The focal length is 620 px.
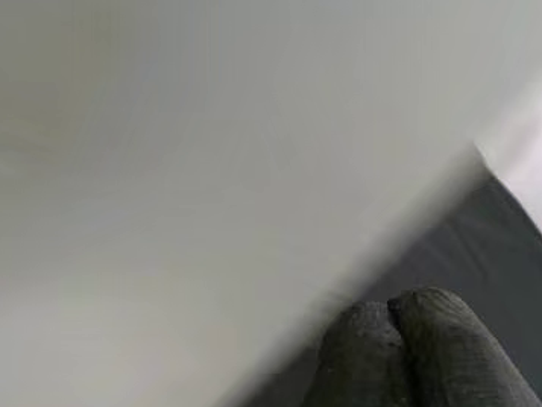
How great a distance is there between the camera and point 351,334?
0.078 meters

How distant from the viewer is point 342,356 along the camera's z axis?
0.074m

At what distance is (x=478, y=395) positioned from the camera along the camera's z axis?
0.063 meters

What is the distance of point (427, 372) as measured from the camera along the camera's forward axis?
0.227ft

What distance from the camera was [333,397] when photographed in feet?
0.219

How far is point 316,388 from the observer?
71mm

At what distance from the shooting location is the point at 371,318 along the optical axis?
0.268ft
